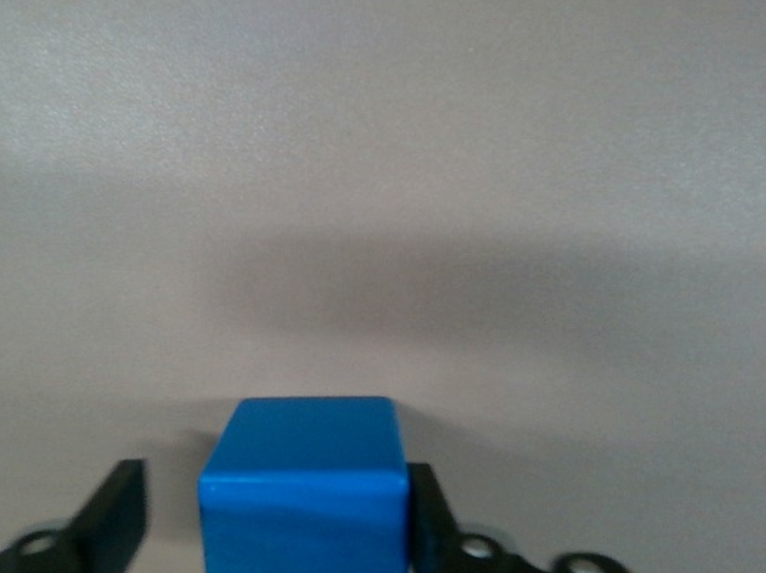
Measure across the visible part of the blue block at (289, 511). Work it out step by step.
Real span ≈ 4.7 cm
Edge pixels: (201, 511), (406, 511)
Span in the image = 406 − 201 = 205 px
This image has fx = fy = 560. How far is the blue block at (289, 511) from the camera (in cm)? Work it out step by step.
Distance from the camera = focal length × real span ÷ span in the image = 560 × 4.7 ÷ 205 = 12.8 cm
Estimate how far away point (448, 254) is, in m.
0.160
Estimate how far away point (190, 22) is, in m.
0.154
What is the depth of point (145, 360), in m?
0.171
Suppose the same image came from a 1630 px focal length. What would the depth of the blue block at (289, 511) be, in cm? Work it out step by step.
Distance from the camera = focal length × real span ÷ span in the image = 1630 × 4.7 ÷ 205 = 37.4 cm
